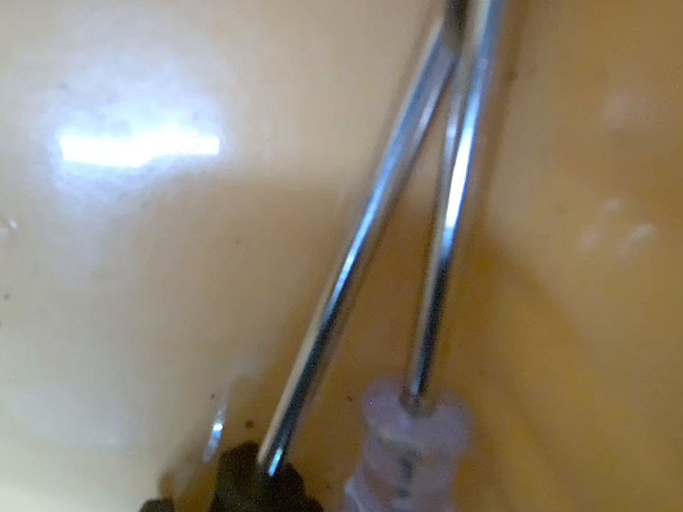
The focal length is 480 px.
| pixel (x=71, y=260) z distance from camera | 2.8 in |
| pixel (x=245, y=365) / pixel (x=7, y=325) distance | 1.7 in |
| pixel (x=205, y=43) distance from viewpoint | 2.4 in |
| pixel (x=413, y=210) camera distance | 2.9 in |
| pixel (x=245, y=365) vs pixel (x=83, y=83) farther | Pixel (x=245, y=365) |
